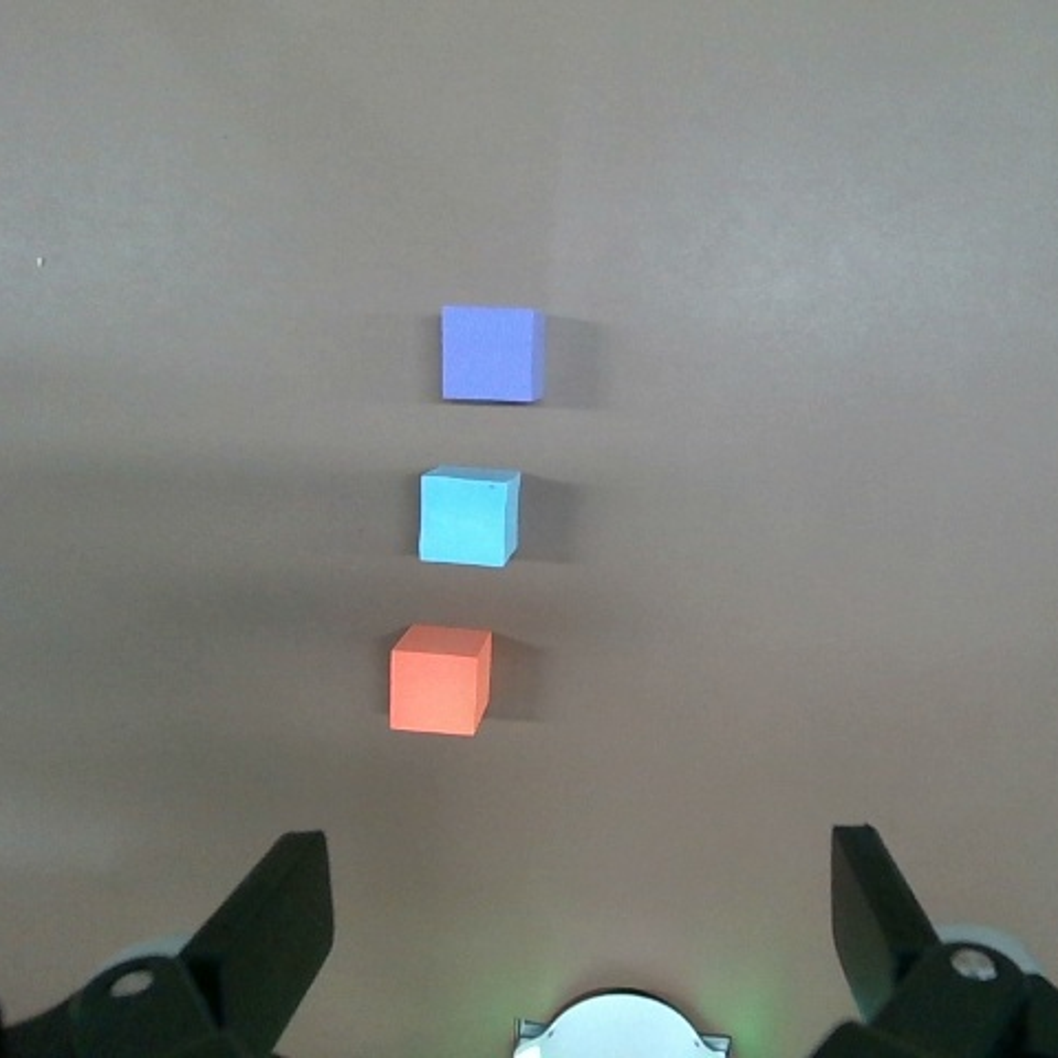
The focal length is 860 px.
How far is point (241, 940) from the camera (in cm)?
11.6
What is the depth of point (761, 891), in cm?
69.7
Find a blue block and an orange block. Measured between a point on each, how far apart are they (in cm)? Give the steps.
Blue block: at (468, 501), depth ≈ 57.6 cm
Orange block: at (439, 662), depth ≈ 60.7 cm
Difference in the image plane ≈ 11.6 cm
Depth difference = 60.7 - 57.6 = 3.1 cm
Total distance = sqrt(difference in the image plane^2 + depth difference^2) = sqrt(11.6^2 + 3.1^2) = 12.0 cm
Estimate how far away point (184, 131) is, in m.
0.59
